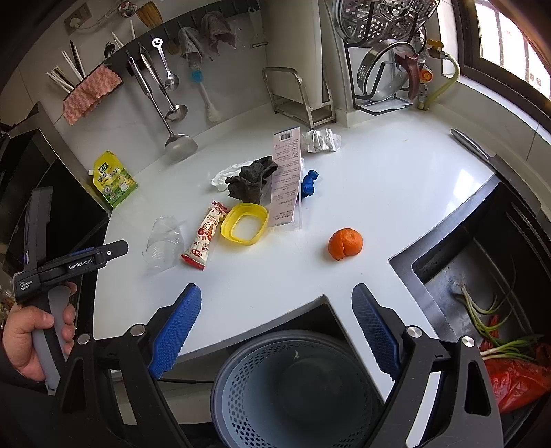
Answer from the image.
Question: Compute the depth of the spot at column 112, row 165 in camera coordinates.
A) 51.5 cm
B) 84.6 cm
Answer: A

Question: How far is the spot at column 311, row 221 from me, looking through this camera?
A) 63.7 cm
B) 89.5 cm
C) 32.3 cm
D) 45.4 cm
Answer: C

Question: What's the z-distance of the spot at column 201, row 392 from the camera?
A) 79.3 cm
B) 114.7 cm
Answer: A

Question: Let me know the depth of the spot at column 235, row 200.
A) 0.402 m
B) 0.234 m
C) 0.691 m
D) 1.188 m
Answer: A

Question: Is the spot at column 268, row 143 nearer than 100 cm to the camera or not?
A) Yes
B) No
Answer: A

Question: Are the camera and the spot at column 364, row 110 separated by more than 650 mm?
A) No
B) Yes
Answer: A

